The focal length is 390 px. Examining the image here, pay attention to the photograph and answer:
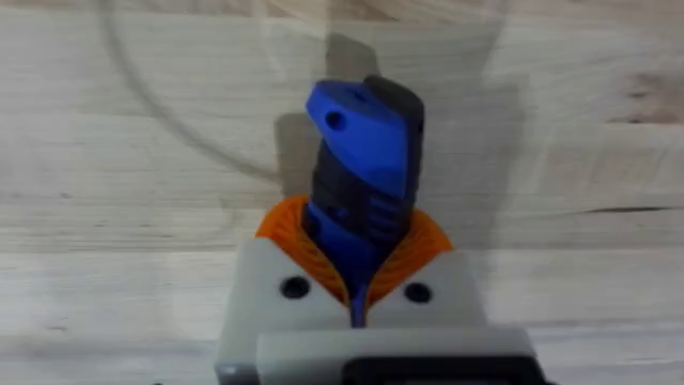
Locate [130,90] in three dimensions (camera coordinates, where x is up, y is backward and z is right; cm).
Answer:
(4.4, -17.9, -9.9)

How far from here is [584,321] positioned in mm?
313

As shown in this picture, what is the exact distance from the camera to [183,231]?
231 mm

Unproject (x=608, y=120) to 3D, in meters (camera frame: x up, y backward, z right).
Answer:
(0.035, -0.206, 0.138)

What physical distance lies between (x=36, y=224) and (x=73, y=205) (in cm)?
2.7

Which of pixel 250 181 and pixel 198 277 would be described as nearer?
pixel 250 181

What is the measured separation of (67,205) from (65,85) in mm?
74

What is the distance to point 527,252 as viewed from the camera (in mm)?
262

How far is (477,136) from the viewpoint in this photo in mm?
206

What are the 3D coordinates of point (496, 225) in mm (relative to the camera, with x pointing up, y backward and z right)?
(-24, -246, 94)

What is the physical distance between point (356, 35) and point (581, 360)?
13.79 inches

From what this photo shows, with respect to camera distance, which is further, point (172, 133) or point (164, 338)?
point (164, 338)

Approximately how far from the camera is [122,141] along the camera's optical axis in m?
0.194

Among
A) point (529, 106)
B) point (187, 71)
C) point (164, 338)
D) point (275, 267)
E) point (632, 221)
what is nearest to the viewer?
point (275, 267)

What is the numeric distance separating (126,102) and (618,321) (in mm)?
380

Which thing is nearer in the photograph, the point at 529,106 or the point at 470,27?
the point at 470,27

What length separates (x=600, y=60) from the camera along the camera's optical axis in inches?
7.31

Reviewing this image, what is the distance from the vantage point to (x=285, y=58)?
0.175m

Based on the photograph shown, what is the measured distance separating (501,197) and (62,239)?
259mm

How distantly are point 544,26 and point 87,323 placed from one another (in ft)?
1.094

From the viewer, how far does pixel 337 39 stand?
0.171 meters

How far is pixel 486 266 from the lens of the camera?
0.879 feet

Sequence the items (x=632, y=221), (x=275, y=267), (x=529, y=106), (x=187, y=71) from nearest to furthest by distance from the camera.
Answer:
(x=275, y=267) → (x=187, y=71) → (x=529, y=106) → (x=632, y=221)
